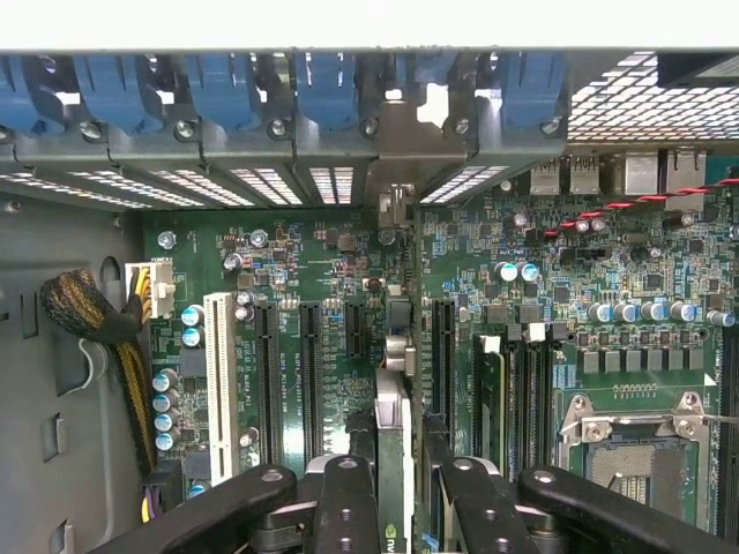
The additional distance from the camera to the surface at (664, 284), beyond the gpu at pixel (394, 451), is 8.6 centimetres.
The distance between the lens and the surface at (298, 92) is 8.8 centimetres.
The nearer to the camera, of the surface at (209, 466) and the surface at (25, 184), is the surface at (25, 184).
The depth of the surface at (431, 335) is 21.2 centimetres.
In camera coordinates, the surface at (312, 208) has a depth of 20.8 centimetres.
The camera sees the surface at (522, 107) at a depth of 9.3 centimetres.
